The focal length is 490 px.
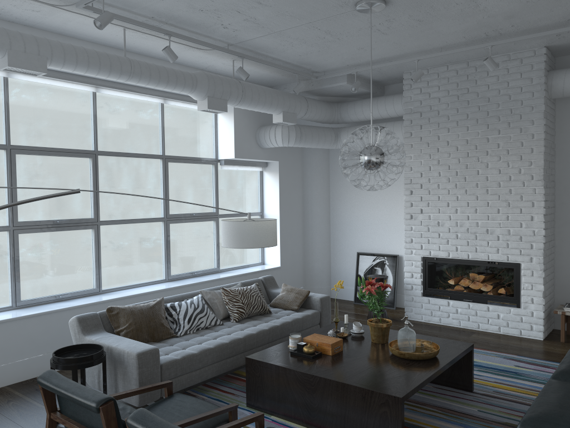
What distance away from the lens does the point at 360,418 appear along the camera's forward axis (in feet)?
10.5

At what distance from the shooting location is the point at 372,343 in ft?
13.6

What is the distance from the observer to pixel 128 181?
23.1 metres

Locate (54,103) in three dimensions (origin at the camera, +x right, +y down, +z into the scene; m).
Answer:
(-9.61, -4.59, 20.61)

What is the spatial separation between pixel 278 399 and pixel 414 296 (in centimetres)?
328

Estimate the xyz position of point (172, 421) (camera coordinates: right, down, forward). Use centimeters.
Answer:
(-68, 125, 297)

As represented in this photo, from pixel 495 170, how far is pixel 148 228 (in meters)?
20.5

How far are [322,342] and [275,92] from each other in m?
3.42

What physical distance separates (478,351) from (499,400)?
4.05ft

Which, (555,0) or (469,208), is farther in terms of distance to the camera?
(469,208)

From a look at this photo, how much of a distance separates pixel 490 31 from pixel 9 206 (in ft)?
14.8

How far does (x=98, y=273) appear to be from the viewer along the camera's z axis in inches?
214

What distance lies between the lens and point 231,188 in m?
27.6

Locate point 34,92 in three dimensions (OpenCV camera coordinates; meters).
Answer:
(-9.96, -4.81, 19.61)

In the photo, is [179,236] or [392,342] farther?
[179,236]

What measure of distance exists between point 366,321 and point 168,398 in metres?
3.61

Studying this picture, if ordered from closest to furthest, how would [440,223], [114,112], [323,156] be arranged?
[440,223] < [323,156] < [114,112]

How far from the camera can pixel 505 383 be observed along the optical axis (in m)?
4.24

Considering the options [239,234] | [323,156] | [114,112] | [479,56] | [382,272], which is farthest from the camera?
[114,112]

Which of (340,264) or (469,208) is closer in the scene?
(469,208)

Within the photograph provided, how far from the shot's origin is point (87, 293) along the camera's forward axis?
5.33 m

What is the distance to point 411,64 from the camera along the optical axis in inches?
237

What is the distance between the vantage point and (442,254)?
615 centimetres
